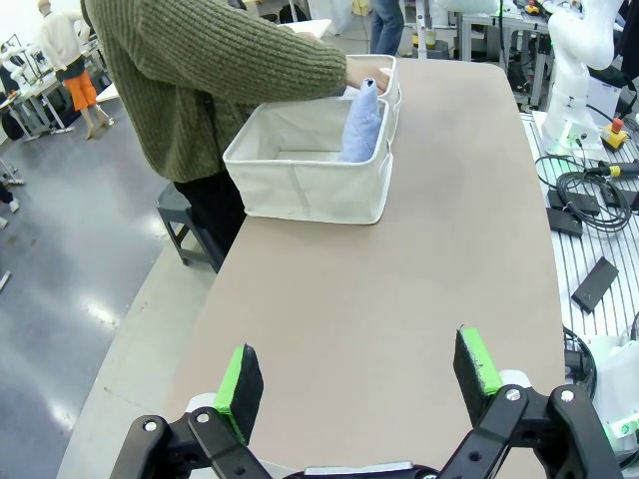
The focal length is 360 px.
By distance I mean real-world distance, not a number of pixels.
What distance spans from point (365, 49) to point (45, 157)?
12.400 ft

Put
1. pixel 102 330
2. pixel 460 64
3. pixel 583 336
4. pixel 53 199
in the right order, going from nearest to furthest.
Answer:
pixel 583 336
pixel 460 64
pixel 102 330
pixel 53 199

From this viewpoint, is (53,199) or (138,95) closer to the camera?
(138,95)

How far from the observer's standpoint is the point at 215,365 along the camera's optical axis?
0.53 m

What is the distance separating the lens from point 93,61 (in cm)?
357.1

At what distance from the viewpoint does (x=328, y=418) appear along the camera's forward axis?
0.46m

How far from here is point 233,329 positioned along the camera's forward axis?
569 millimetres

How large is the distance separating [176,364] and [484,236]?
55.06 inches

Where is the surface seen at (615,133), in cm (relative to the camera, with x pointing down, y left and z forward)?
(-35.3, -94.6, 83.2)

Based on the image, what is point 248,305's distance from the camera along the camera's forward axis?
1.948 ft

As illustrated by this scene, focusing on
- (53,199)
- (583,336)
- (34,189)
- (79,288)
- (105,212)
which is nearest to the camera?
(583,336)

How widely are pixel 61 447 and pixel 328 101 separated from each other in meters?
1.90

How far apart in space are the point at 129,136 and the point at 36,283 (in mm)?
1659

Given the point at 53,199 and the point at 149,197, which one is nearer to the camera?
the point at 149,197

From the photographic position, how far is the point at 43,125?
12.066ft

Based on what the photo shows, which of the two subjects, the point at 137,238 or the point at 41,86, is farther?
the point at 41,86

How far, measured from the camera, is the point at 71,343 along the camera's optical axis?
163.7 centimetres

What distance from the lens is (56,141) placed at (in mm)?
3438

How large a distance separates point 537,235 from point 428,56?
2259 millimetres

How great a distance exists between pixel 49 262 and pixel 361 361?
2.54 metres

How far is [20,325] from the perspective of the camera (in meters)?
1.78

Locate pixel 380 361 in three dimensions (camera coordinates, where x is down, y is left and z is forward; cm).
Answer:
(16.9, -9.0, 49.7)

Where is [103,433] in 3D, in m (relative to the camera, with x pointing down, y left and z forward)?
(0.866, 0.981, 1.289)
